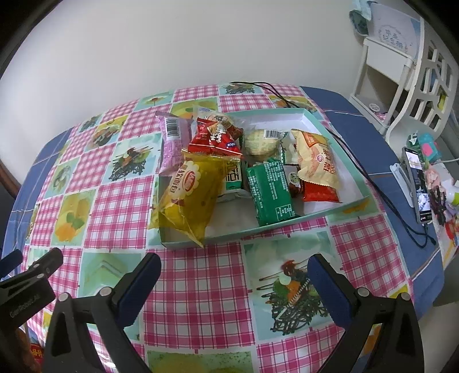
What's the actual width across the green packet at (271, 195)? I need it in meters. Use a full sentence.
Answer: In reality, the green packet at (271, 195) is 0.043 meters wide.
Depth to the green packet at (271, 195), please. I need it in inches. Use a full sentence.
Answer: The green packet at (271, 195) lies at roughly 7.7 inches from the camera.
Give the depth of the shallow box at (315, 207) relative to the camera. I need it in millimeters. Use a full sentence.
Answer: The shallow box at (315, 207) appears at a camera distance of 232 millimeters.
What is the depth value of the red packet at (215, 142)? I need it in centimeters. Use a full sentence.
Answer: The estimated depth of the red packet at (215, 142) from the camera is 22.1 centimeters.
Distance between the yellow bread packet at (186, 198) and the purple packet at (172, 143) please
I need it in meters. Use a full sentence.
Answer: The vector from the yellow bread packet at (186, 198) to the purple packet at (172, 143) has a length of 0.101 meters.
